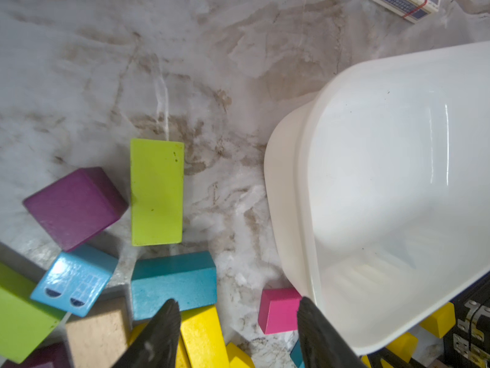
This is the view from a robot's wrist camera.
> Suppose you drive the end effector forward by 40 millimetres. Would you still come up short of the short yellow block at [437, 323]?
yes
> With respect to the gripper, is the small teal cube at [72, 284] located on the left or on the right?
left
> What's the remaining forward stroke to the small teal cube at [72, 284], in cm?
1.6 centimetres
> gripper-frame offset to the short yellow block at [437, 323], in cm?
right: 21.1 centimetres, down: 12.8 centimetres, forward: 7.4 centimetres
